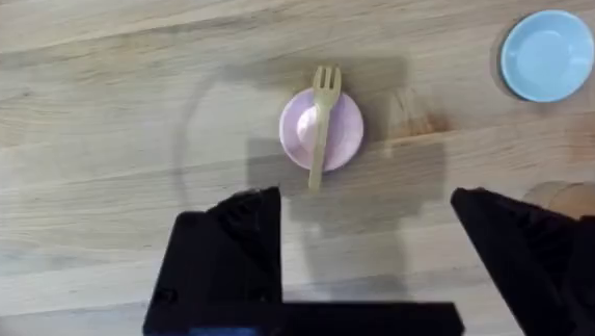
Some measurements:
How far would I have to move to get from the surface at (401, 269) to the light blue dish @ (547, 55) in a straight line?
~9.5 inches
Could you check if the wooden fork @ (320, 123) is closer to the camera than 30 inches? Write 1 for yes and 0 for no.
1
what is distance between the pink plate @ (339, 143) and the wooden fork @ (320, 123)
Straight line: 1.0 inches.
